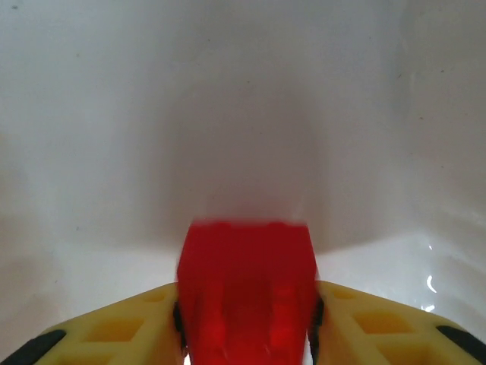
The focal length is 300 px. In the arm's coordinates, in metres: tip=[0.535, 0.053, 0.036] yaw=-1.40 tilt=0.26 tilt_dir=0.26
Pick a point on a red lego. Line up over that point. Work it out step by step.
Red lego: at (247, 290)
Where the gripper would land: (249, 295)
Gap right in the image ≈ 0.000 m
Gap up in the image ≈ 0.010 m
Image right, in the arm's axes = (cos(yaw), sin(yaw)) = (cos(-1.40), sin(-1.40)) = (0.170, -0.985)
Image up, in the arm's axes = (-sin(yaw), cos(yaw)) = (0.985, 0.170)
Move = gap right · image right + gap up · image up = 0.000 · (0.170, -0.985) + 0.010 · (0.985, 0.170) = (0.010, 0.002) m
Goal = tip + move = (0.535, 0.053) + (0.010, 0.002) = (0.545, 0.055) m
Distance to move = √(0.010² + 0.002²) = 0.010 m
Lined up already (within 0.02 m)? 0.010 < 0.02, so yes
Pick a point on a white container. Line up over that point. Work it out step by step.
White container: at (244, 99)
Where the gripper would land: (249, 295)
Gap right in the image ≈ -0.001 m
Gap up in the image ≈ 0.061 m
Image right, in the arm's axes = (cos(yaw), sin(yaw)) = (cos(-1.40), sin(-1.40)) = (0.170, -0.985)
Image up, in the arm's axes = (-sin(yaw), cos(yaw)) = (0.985, 0.170)
Move = gap right · image right + gap up · image up = -0.001 · (0.170, -0.985) + 0.061 · (0.985, 0.170) = (0.060, 0.011) m
Goal = tip + move = (0.535, 0.053) + (0.060, 0.011) = (0.595, 0.064) m
Distance to move = √(0.060² + 0.011²) = 0.061 m
Lined up already (within 0.02 m)? 0.061 ≥ 0.02, so no
